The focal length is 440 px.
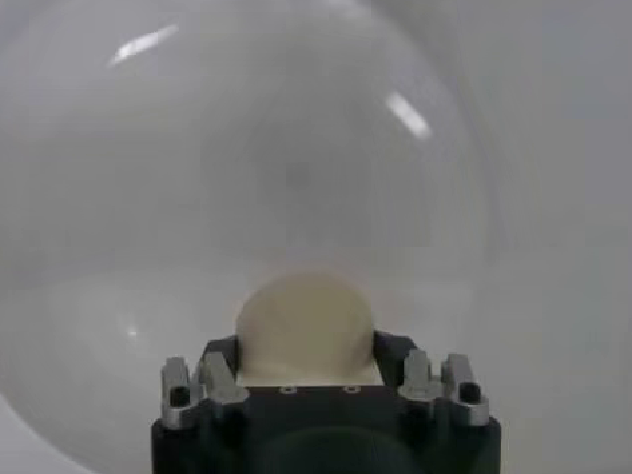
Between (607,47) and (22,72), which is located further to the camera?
(607,47)

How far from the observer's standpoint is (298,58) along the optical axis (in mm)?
271

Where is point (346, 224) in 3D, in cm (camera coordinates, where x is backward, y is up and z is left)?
(-29.2, 0.8, -2.0)

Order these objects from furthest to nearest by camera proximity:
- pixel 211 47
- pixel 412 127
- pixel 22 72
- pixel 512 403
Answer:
pixel 512 403
pixel 412 127
pixel 211 47
pixel 22 72

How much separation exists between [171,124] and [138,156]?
2.7 cm

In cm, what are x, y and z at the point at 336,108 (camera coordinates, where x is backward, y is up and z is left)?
(-28.3, 8.2, -1.2)

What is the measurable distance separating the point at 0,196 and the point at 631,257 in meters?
0.448

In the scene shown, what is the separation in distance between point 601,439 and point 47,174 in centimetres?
45.4

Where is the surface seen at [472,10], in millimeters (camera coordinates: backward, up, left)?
(-315, 158, -109)

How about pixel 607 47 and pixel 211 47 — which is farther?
pixel 607 47

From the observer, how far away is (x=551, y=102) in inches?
13.29

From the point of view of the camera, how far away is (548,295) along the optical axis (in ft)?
1.138

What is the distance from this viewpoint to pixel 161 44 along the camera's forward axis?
0.809ft

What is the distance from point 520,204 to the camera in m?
0.335

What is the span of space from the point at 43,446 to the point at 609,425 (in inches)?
16.69

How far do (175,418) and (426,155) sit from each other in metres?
0.231

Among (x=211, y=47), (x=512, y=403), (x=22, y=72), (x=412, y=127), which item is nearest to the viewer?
(x=22, y=72)

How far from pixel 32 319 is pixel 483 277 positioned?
0.969ft

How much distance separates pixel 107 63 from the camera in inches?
9.41

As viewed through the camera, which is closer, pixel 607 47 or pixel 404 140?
pixel 404 140

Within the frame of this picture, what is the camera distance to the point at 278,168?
27.8 centimetres

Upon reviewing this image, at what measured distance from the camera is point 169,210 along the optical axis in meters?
0.260

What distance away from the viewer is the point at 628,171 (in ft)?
1.186
